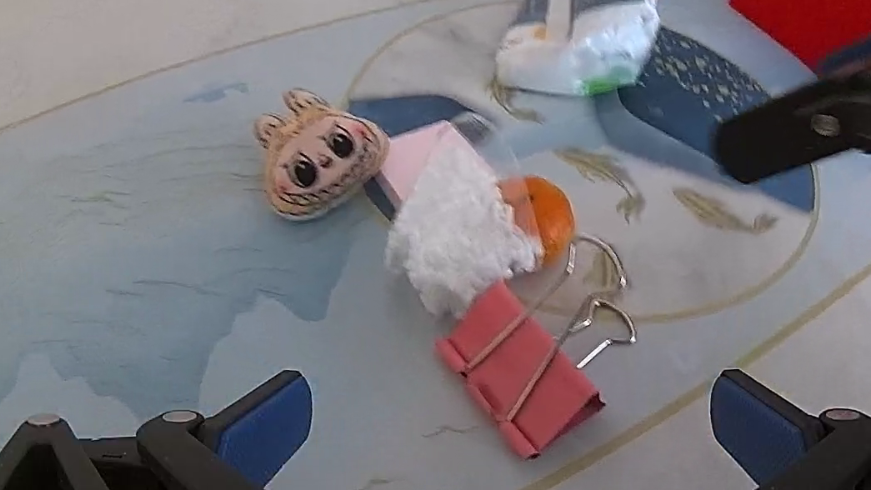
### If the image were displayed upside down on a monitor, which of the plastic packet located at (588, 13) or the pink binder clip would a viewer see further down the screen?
the plastic packet

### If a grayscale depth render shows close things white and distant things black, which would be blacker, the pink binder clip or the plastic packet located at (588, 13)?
the plastic packet

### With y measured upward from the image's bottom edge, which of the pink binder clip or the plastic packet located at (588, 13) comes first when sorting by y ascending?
the pink binder clip

